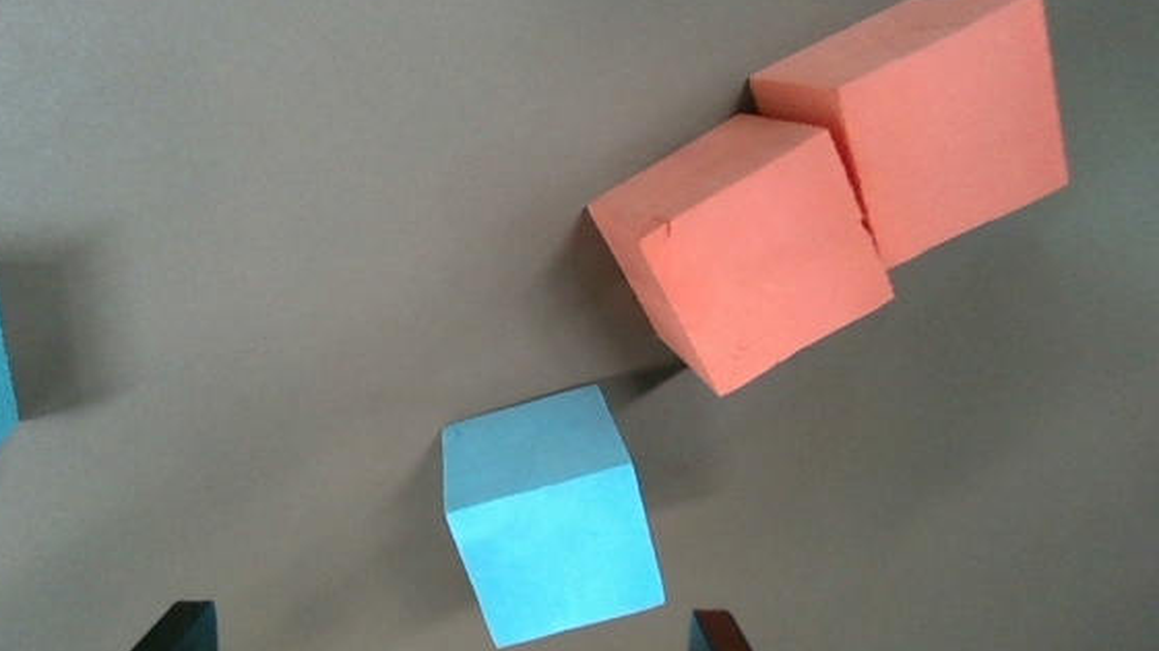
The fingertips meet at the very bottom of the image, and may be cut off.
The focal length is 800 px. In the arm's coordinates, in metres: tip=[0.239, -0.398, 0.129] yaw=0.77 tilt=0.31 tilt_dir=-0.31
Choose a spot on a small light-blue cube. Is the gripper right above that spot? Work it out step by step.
Small light-blue cube: pixel (550, 513)
Where the gripper would land: (417, 384)
Error right in the picture ≈ 0.038 m
Error up in the picture ≈ -0.023 m
Picture right, in the arm's axes = (cos(yaw), sin(yaw)) = (cos(0.77), sin(0.77)) = (0.718, 0.696)
Picture up, in the arm's axes = (-sin(yaw), cos(yaw)) = (-0.696, 0.718)
Move = error right × picture right + error up × picture up = 0.038 × (0.718, 0.696) + (-0.023) × (-0.696, 0.718) = (0.043, 0.010) m
New position = tip + move = (0.239, -0.398) + (0.043, 0.010) = (0.282, -0.388) m
Length of the move = √(0.043² + 0.010²) = 0.044 m
Lined up (within 0.02 m)? 0.044 ≥ 0.02, so no
